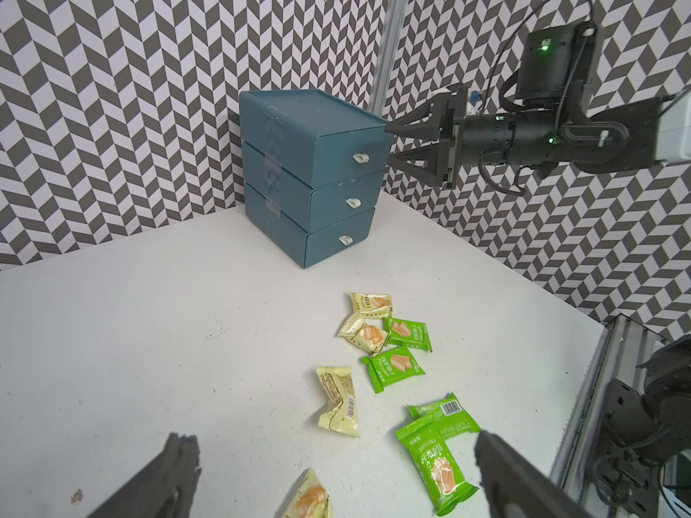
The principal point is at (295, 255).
### Where does the packet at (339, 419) lie, in centimetres, relative to the point between the gripper's closed fingertips? Use camera axes x right, y down, z forward.
[2.5, 11.4, 25.3]

